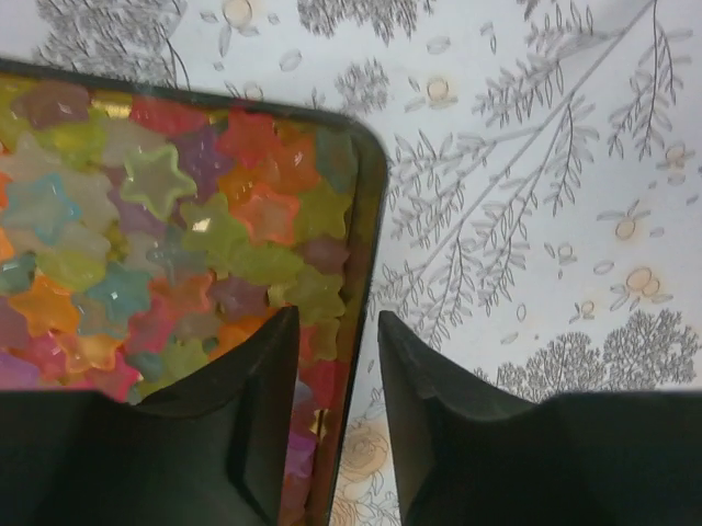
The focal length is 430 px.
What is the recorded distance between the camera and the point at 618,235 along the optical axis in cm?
17.4

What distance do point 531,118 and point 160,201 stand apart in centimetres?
13.6

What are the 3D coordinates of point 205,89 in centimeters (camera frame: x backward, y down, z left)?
(-14.4, -6.0, 4.6)

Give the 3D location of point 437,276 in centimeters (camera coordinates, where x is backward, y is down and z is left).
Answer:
(-17.1, 0.4, -3.8)

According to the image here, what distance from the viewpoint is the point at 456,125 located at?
0.510ft

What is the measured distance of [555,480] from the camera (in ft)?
0.101

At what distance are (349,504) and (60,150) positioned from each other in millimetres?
185

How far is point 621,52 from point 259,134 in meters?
0.134

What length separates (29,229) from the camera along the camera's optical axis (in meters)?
0.142

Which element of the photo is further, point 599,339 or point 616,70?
point 599,339

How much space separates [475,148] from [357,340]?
3.39 inches

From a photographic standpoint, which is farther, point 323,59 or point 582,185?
point 582,185

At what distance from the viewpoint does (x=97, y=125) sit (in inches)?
5.43

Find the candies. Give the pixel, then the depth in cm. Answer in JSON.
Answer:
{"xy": [165, 219], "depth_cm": 14.7}

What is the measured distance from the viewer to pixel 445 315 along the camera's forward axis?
0.176 m

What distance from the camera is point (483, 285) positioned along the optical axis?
6.84 inches

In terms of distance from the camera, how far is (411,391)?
0.080m
